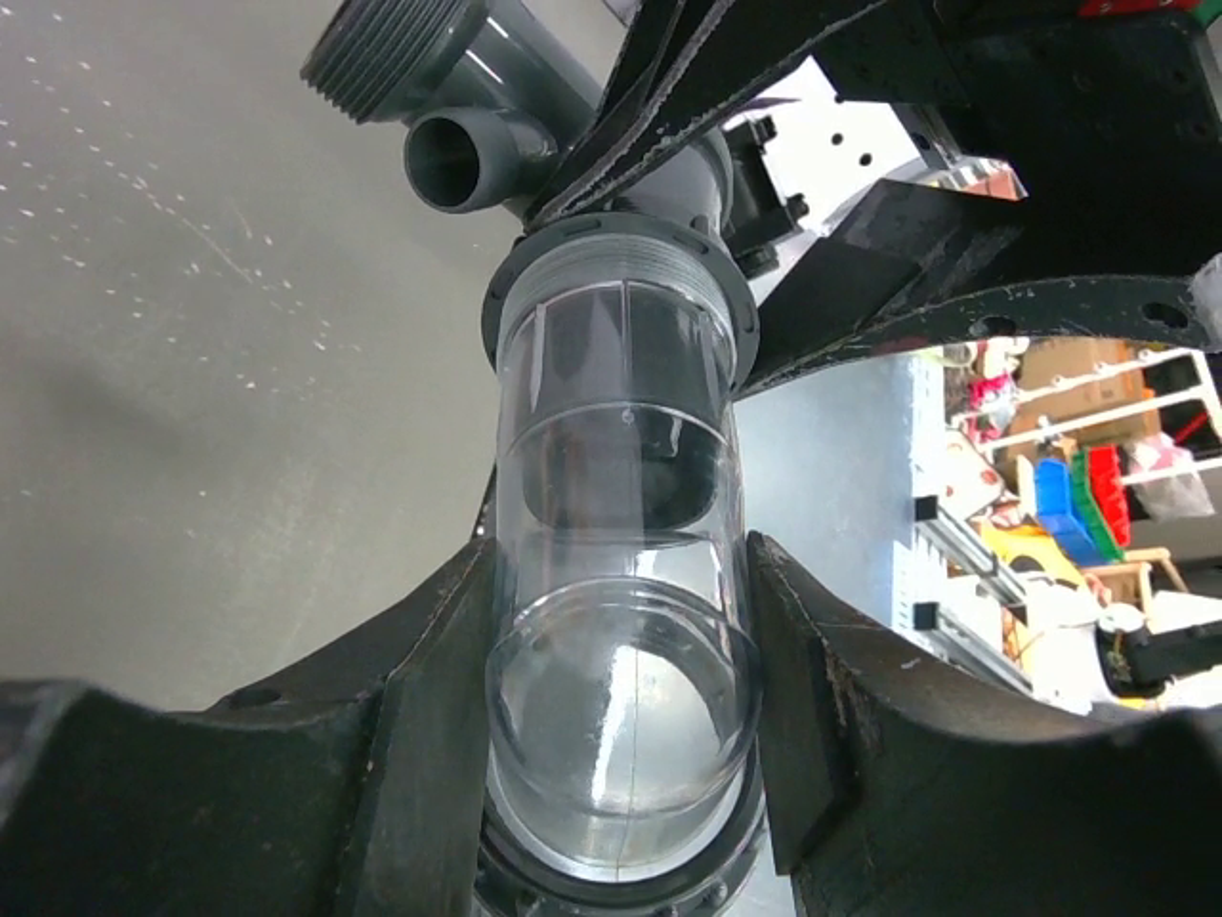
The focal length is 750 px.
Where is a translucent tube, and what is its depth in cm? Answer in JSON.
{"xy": [621, 667], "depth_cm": 11.2}
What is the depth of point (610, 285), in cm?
15.7
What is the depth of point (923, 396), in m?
0.906
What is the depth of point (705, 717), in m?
0.112
